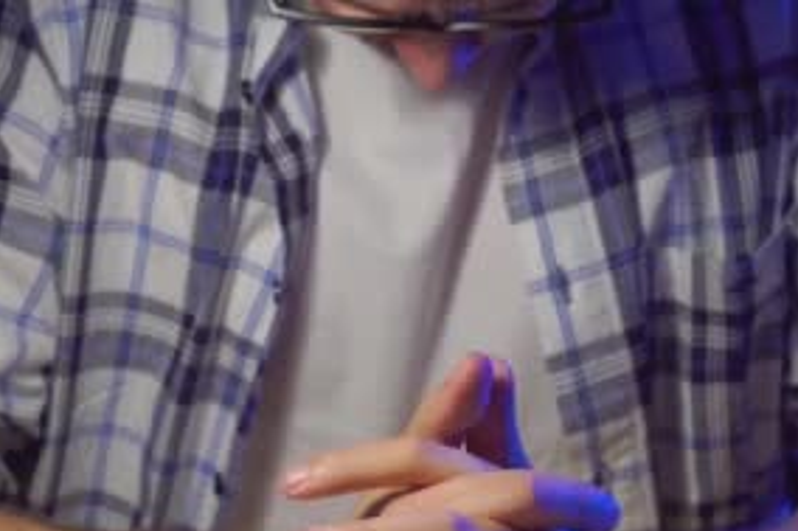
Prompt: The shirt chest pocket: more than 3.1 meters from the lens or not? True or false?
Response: False.

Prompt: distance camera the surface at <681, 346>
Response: 1.5 meters.

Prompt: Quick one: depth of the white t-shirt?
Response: 1.5 meters.

